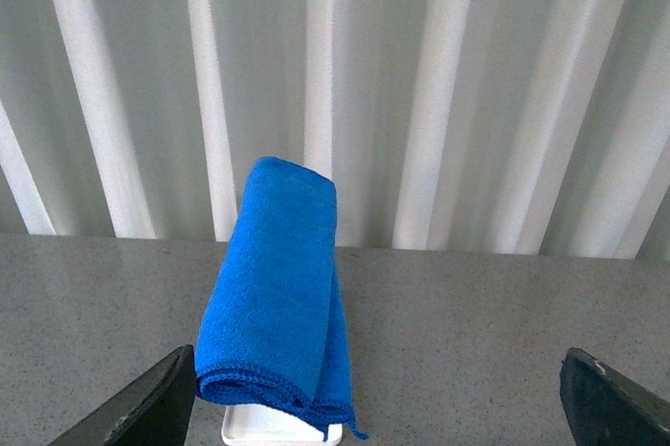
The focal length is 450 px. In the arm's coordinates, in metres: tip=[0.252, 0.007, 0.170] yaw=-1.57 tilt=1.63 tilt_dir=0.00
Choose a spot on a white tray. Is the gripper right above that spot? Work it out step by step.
White tray: at (269, 430)
Spot straight below the gripper: below the picture
Gap right in the picture ≈ -0.059 m
Gap up in the picture ≈ 0.218 m
Picture right, in the arm's axes = (cos(yaw), sin(yaw)) = (cos(-1.57), sin(-1.57)) = (0.001, -1.000)
Picture up, in the arm's axes = (-sin(yaw), cos(yaw)) = (1.000, 0.001)
Move = gap right * picture right + gap up * picture up = -0.059 * (0.001, -1.000) + 0.218 * (1.000, 0.001) = (0.218, 0.059) m
New position = tip + move = (0.252, 0.007) + (0.218, 0.059) = (0.470, 0.066) m
Distance to move = sqrt(0.218^2 + 0.059^2) = 0.226 m
Lined up (within 0.02 m)? 0.226 >= 0.02, so no
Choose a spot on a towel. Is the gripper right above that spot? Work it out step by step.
Towel: at (272, 287)
Spot straight below the gripper: below the picture
Gap right in the picture ≈ -0.051 m
Gap up in the picture ≈ 0.224 m
Picture right, in the arm's axes = (cos(yaw), sin(yaw)) = (cos(-1.57), sin(-1.57)) = (0.001, -1.000)
Picture up, in the arm's axes = (-sin(yaw), cos(yaw)) = (1.000, 0.001)
Move = gap right * picture right + gap up * picture up = -0.051 * (0.001, -1.000) + 0.224 * (1.000, 0.001) = (0.224, 0.051) m
New position = tip + move = (0.252, 0.007) + (0.224, 0.051) = (0.476, 0.058) m
Distance to move = sqrt(0.224^2 + 0.051^2) = 0.230 m
Lined up (within 0.02 m)? 0.230 >= 0.02, so no
